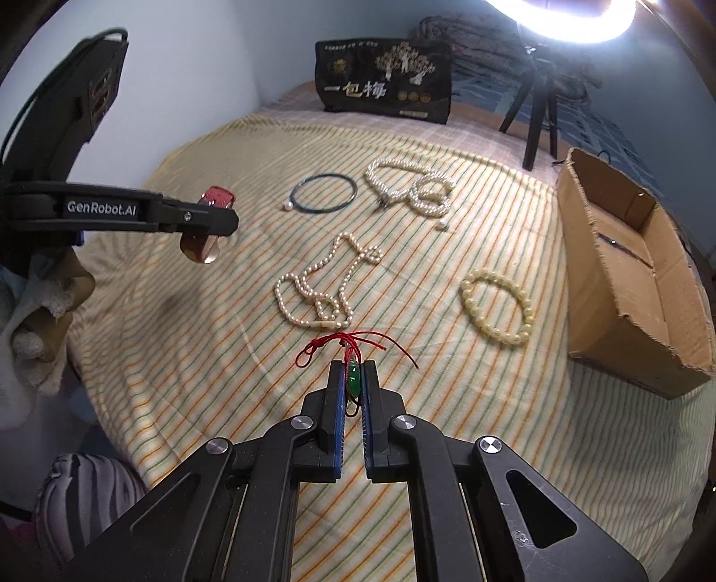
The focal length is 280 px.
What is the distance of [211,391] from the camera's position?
168 mm

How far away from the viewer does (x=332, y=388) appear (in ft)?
0.317

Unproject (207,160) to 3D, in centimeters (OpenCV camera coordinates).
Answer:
(-22.8, -21.6, 35.1)

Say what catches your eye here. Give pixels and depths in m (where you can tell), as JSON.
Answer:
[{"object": "cream bead bracelet", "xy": [497, 309]}, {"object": "thin pearl strand", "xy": [322, 287]}, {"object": "open cardboard box", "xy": [627, 269]}, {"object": "small green pendant", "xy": [354, 381], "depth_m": 0.117}]

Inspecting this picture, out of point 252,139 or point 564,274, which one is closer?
point 564,274

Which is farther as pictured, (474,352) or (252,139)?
(252,139)

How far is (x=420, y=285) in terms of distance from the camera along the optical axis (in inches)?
7.82

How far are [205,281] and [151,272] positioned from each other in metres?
0.083

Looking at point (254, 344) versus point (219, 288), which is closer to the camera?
point (254, 344)

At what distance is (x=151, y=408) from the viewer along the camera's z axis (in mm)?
160

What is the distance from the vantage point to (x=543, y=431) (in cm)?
13.0

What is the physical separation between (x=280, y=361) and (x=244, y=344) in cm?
3.2

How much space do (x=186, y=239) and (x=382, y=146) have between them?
26.7 centimetres

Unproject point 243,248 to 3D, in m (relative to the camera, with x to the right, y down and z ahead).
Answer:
(-0.100, -0.045, 0.238)

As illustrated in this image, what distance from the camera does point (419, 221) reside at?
0.771 feet

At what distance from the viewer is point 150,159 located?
0.351 meters

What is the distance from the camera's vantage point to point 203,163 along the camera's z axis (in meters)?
0.347

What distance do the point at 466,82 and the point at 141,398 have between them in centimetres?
105.2
